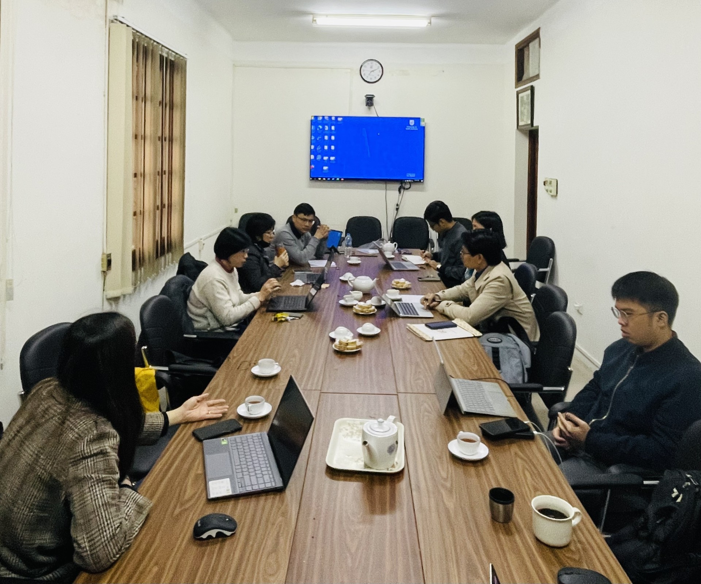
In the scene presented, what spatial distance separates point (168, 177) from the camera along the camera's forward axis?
4.86 metres

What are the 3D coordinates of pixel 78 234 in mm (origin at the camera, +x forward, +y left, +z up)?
(3391, 1532, 324)

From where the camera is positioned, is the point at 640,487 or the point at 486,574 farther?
the point at 640,487

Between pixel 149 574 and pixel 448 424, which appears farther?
pixel 448 424

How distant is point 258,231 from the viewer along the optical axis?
4621 mm

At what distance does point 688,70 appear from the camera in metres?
3.40

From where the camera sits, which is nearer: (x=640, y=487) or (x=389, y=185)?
(x=640, y=487)

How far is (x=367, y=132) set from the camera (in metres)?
7.27

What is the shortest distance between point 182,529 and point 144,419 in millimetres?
366

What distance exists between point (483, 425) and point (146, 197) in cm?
323

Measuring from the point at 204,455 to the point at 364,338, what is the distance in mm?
1386

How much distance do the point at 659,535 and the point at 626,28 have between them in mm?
3784

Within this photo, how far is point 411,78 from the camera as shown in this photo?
726 centimetres

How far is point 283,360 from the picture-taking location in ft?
8.77

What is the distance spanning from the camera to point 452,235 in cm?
524

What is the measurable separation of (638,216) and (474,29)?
11.0 ft

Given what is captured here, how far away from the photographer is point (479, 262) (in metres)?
3.58

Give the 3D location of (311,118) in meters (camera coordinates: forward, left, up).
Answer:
(7.32, 0.47, 2.11)

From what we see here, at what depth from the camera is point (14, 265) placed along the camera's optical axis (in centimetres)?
276

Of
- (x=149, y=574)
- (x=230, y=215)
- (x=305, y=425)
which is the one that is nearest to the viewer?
(x=149, y=574)

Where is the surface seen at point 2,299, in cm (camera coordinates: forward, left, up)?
(264, 153, -3)

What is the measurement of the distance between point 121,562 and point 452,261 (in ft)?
13.7

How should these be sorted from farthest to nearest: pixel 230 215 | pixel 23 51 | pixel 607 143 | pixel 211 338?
pixel 230 215 > pixel 607 143 > pixel 211 338 > pixel 23 51
